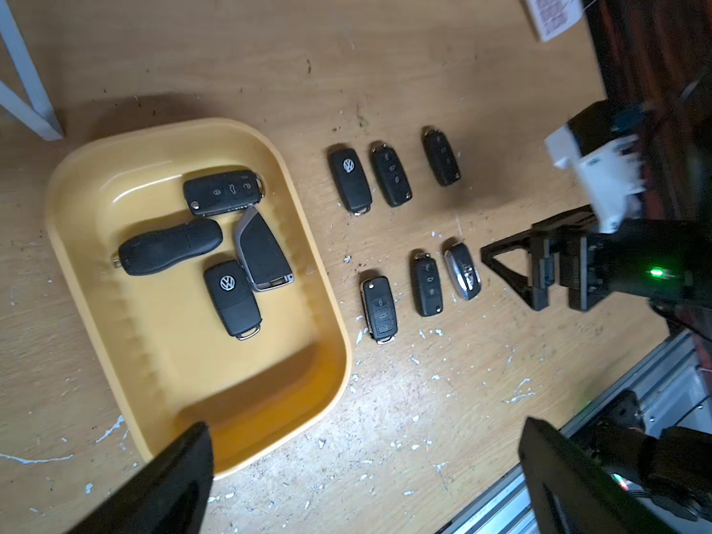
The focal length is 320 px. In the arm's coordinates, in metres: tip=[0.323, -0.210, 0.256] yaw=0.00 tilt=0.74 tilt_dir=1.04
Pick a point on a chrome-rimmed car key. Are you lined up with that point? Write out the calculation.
Chrome-rimmed car key: at (375, 287)
Where the gripper would land if lowered vertically: (258, 346)
Offset right in the image: about 0.119 m
Offset up in the image: about 0.054 m
Image right, in the arm's axes = (cos(yaw), sin(yaw)) = (cos(0.00), sin(0.00)) = (1.000, 0.000)
Image up, in the arm's axes = (-sin(yaw), cos(yaw)) = (0.000, 1.000)
Move = offset right * image right + offset up * image up = 0.119 * (1.000, 0.000) + 0.054 * (0.000, 1.000) = (0.119, 0.054) m
Target = tip + move = (0.323, -0.210) + (0.119, 0.054) = (0.442, -0.156) m
Distance to move = sqrt(0.119^2 + 0.054^2) = 0.131 m
Lined up (within 0.02 m)? 0.131 >= 0.02, so no
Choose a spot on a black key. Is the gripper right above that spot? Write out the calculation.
Black key: at (388, 166)
Where the gripper would land if lowered vertically: (258, 346)
Offset right in the image: about 0.134 m
Offset up in the image: about 0.187 m
Image right, in the arm's axes = (cos(yaw), sin(yaw)) = (cos(0.00), sin(0.00)) = (1.000, 0.000)
Image up, in the arm's axes = (-sin(yaw), cos(yaw)) = (0.000, 1.000)
Move = offset right * image right + offset up * image up = 0.134 * (1.000, 0.000) + 0.187 * (0.000, 1.000) = (0.134, 0.187) m
Target = tip + move = (0.323, -0.210) + (0.134, 0.187) = (0.457, -0.023) m
Distance to move = sqrt(0.134^2 + 0.187^2) = 0.230 m
Lined up (within 0.02 m)? 0.230 >= 0.02, so no
